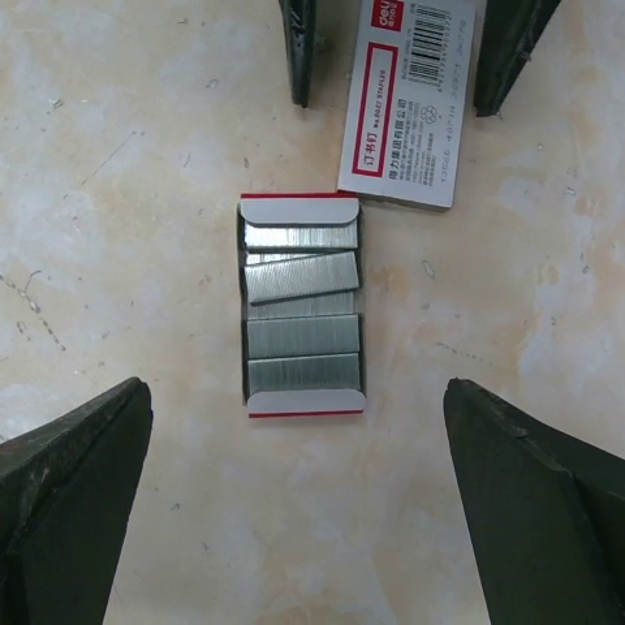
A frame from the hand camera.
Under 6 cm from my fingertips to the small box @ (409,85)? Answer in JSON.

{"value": false}

